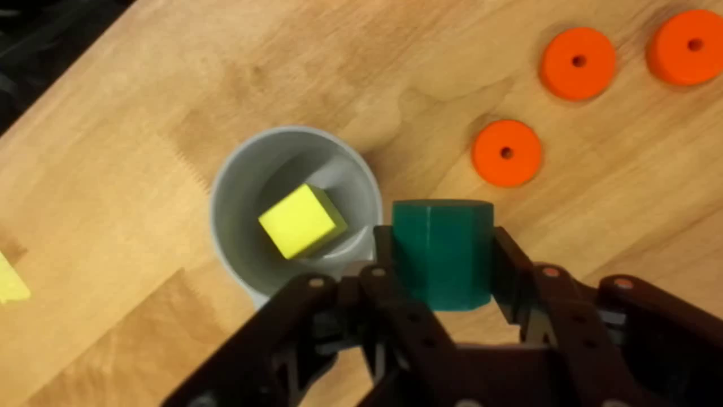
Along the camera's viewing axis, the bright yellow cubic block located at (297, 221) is 22 centimeters out.
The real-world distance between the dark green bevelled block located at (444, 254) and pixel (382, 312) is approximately 5 centimeters.
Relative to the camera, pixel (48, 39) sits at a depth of 103 centimeters.
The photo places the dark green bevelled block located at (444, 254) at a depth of 15 centimeters.
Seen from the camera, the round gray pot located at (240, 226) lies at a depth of 23 centimeters.
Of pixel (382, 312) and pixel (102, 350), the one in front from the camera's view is pixel (382, 312).
